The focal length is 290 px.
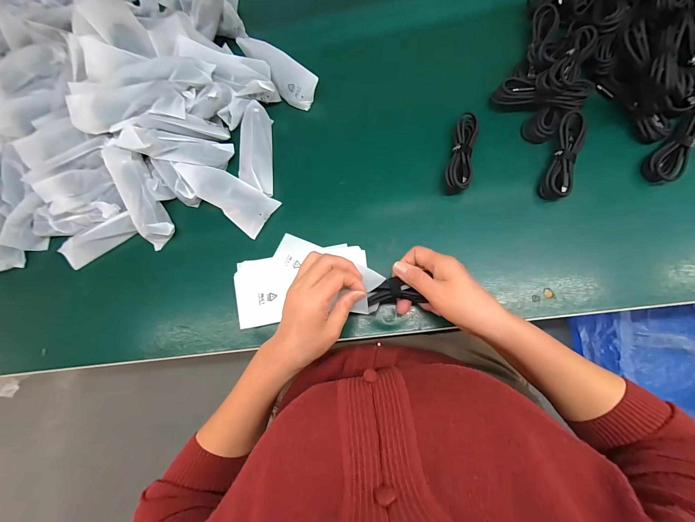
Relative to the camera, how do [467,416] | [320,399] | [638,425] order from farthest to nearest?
[638,425]
[320,399]
[467,416]

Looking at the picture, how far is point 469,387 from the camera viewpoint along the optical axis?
0.225 meters

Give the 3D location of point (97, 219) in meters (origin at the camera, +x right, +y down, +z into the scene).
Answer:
(-0.375, -0.062, 0.439)

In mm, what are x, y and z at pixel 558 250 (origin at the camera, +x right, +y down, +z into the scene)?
(270, -14, 376)

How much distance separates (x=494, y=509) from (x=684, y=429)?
0.813ft

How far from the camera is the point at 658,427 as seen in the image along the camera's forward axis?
0.268 m

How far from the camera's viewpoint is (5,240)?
0.444 m

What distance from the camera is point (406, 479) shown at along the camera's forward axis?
0.599 ft

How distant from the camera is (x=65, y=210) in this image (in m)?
0.438

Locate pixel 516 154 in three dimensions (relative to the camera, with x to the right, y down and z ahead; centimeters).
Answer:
(23.8, -15.0, 41.1)

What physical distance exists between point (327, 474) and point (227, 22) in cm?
62.7

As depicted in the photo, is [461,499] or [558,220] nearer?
[461,499]

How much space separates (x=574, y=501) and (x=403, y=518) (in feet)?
0.313

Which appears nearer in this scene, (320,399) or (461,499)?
(461,499)

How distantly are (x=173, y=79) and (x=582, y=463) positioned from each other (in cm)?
59.1

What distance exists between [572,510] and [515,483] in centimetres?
2.7

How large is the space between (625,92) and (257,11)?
57.3cm

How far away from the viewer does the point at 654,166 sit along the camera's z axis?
0.366 metres

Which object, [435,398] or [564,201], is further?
[564,201]

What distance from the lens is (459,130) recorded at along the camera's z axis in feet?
1.307

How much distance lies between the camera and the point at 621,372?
79.5 centimetres

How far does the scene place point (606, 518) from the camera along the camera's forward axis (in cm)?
15.8

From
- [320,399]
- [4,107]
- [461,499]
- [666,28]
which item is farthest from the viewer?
[4,107]
